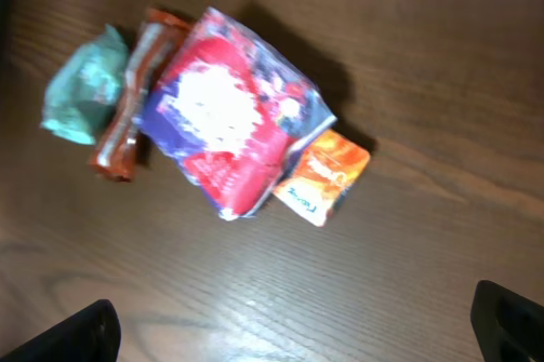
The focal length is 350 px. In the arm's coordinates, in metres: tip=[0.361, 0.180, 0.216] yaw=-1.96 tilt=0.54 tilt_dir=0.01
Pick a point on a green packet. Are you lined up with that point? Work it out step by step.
Green packet: at (84, 88)
Going straight down, the gripper lands at: (342, 248)
Gap right in the picture: about -0.240 m
Gap up in the picture: about 0.149 m
Picture right, in the arm's axes = (cos(yaw), sin(yaw)) = (cos(-1.96), sin(-1.96)) = (-0.379, -0.925)
Picture up, in the arm's axes = (-sin(yaw), cos(yaw)) = (0.925, -0.379)
Move = gap right * picture right + gap up * picture up = -0.240 * (-0.379, -0.925) + 0.149 * (0.925, -0.379) = (0.229, 0.166) m
New position = tip + move = (0.361, 0.180) + (0.229, 0.166) = (0.590, 0.346) m
Length of the move = sqrt(0.229^2 + 0.166^2) = 0.283 m
Lined up (within 0.02 m)? 0.283 >= 0.02, so no
